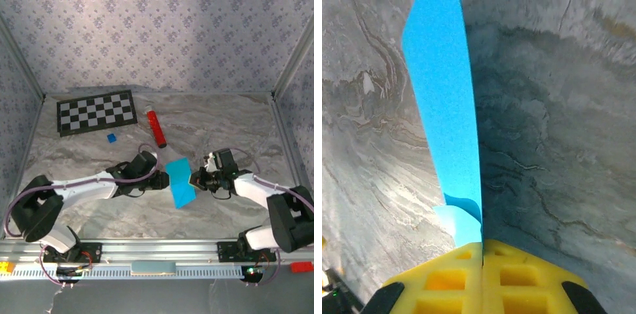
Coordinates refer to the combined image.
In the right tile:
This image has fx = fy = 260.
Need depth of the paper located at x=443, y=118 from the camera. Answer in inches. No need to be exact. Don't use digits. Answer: Six inches.
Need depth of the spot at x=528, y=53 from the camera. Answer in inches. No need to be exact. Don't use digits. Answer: Four inches.
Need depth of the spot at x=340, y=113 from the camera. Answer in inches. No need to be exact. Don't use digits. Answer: Eleven inches.
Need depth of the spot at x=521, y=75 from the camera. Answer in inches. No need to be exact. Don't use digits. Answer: Four inches.
